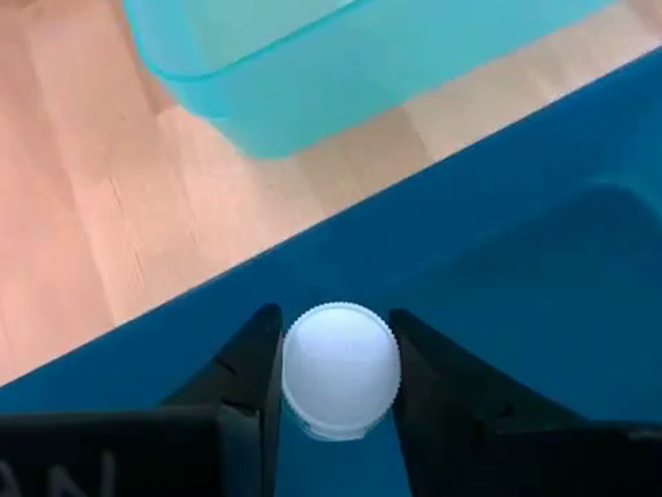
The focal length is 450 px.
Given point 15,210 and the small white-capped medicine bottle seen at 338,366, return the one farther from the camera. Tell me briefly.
Point 15,210 is further.

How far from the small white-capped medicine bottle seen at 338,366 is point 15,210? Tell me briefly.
~190 millimeters

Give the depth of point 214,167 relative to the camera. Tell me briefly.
I'd estimate 186 millimeters.

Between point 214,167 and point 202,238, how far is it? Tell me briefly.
About 31 millimeters apart.

